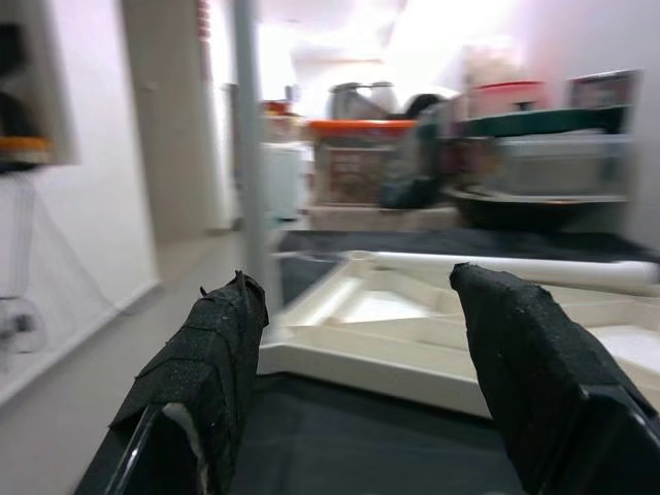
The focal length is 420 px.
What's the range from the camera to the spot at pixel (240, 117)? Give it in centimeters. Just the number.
38.5
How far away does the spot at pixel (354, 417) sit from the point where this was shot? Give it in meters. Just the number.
0.393
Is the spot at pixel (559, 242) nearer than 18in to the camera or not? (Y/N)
N.
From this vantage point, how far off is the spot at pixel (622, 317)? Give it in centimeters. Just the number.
53.6
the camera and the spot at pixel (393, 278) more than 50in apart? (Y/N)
N.
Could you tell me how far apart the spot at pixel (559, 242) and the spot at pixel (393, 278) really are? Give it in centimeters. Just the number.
44.4
